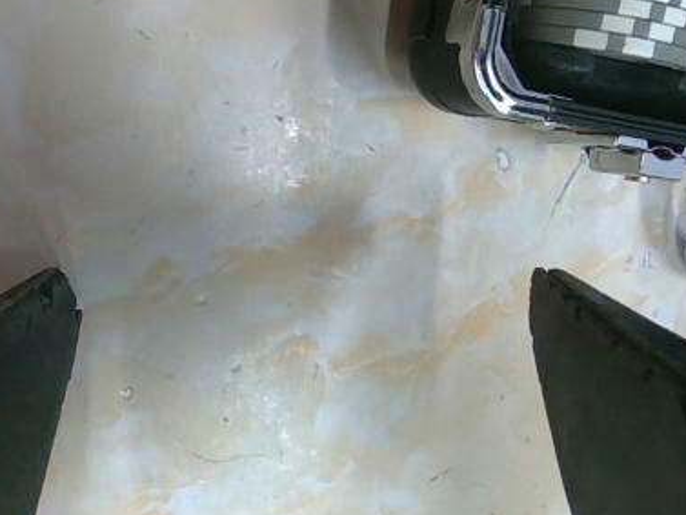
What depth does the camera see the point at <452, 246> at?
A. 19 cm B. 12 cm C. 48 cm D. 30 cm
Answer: A. 19 cm
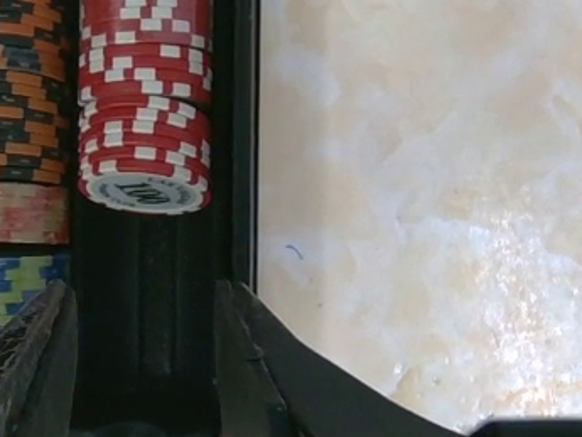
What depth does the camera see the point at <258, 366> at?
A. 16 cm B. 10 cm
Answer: B. 10 cm
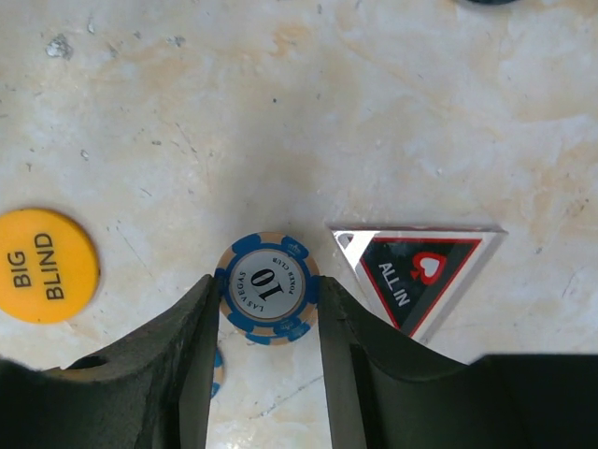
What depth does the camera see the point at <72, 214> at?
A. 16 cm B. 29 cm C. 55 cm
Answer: A. 16 cm
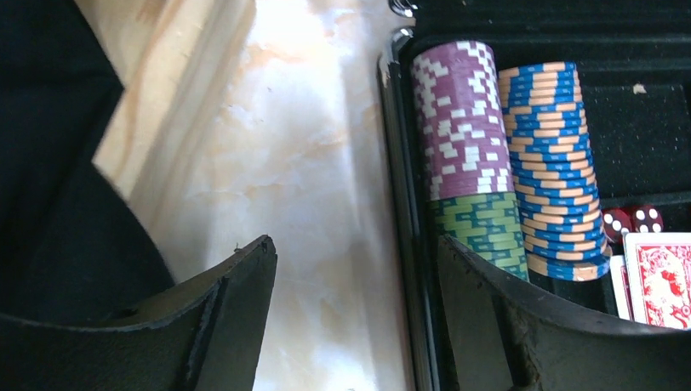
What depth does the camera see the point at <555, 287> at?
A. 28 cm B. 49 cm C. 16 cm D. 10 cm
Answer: C. 16 cm
